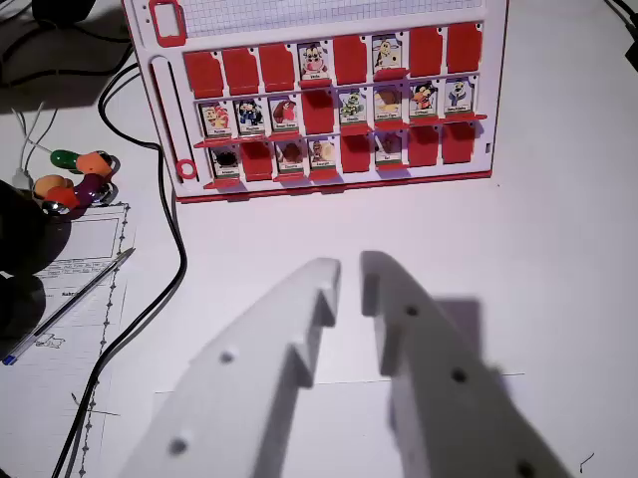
How far off is the bare white table at (558,260) from whoever took this picture?

11.8 inches

How far off is the game board at (329,100) from whoever took this picture?

12.0 inches

How far off is point (369,391) from whoever took this picture?

10.6 inches

How far off is point (559,365) from whoever took this picture?

10.5 inches

